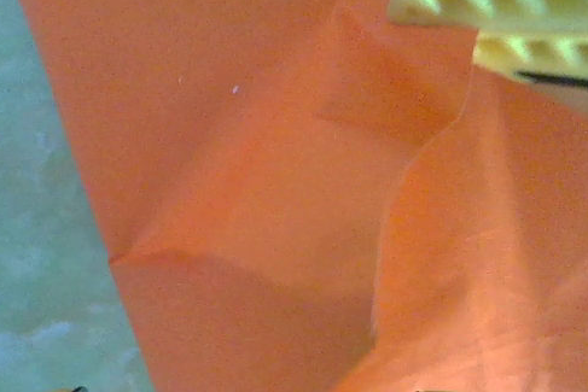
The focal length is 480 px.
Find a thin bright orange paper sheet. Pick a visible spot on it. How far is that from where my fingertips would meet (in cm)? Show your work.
Where the fingertips would meet: pixel (250, 385), depth ≈ 9.5 cm
Thin bright orange paper sheet: pixel (350, 222), depth ≈ 17.8 cm
Forward = object depth − fingertip depth = 17.8 − 9.5 = 8.3 cm
Right of the fingertips ≈ 3.8 cm
Down from the fingertips ≈ -3.5 cm
Total distance = √(forward² + right² + down²) = √(8.3² + 3.8² + (-3.5)²) = 9.8 cm
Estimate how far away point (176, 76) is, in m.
0.20
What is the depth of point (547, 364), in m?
0.18
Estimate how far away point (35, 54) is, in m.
0.21
